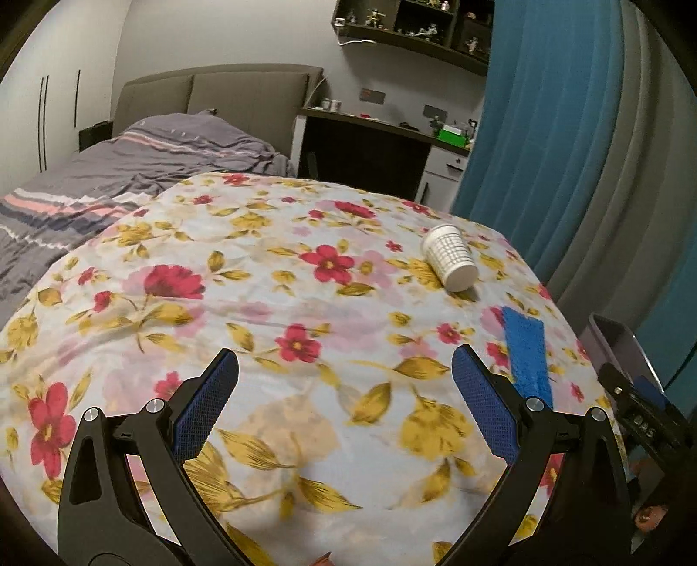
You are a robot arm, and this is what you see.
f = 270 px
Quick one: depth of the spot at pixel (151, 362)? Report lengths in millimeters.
167
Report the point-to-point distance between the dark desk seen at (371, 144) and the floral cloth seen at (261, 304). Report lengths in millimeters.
1427
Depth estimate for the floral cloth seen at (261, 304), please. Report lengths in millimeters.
253
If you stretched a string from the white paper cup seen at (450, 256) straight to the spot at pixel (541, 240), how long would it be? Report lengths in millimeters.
515
